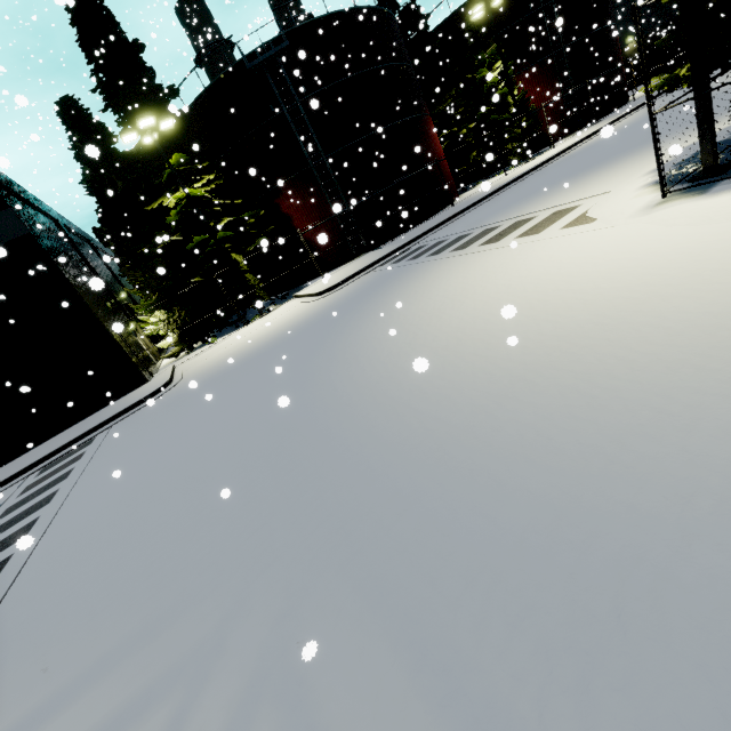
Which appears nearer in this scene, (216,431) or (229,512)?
(229,512)

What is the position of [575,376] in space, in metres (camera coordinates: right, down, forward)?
(2.19, 0.11, 3.82)

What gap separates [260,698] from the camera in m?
2.45

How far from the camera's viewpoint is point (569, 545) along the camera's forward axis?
2.39m

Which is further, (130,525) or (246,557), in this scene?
(130,525)

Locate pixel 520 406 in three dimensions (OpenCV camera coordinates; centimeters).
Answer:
(161, 42, 381)

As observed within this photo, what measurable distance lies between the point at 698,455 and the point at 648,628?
4.23 feet

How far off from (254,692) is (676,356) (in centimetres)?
442

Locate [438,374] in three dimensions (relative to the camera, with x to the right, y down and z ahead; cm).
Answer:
(105, 12, 527)

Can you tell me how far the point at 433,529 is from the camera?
2.98m

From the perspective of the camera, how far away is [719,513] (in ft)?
7.07

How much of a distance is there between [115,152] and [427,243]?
2170cm

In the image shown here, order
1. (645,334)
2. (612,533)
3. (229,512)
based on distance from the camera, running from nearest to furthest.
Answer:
1. (612,533)
2. (645,334)
3. (229,512)

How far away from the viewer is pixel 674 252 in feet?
16.9

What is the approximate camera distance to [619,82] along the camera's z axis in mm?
31031

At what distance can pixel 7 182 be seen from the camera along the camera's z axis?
16.4 metres

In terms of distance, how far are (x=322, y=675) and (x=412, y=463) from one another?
6.29 ft

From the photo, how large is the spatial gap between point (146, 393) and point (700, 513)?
16.2m

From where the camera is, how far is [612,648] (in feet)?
6.10

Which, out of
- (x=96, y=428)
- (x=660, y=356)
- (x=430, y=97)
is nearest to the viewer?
(x=660, y=356)

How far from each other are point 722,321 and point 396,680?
4207mm

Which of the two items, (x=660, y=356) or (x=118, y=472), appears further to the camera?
(x=118, y=472)

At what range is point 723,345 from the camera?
3.25 meters
